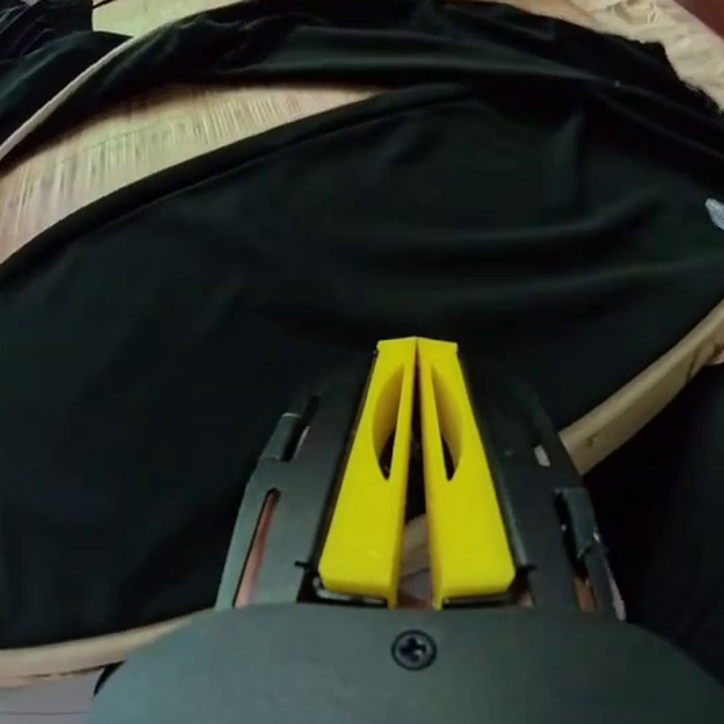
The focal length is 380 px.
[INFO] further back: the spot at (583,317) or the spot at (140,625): The spot at (583,317)
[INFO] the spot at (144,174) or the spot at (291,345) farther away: The spot at (144,174)
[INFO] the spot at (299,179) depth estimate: 22.0 centimeters
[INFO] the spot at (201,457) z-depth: 16.6 centimeters
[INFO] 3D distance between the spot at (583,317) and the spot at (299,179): 18.7 centimeters
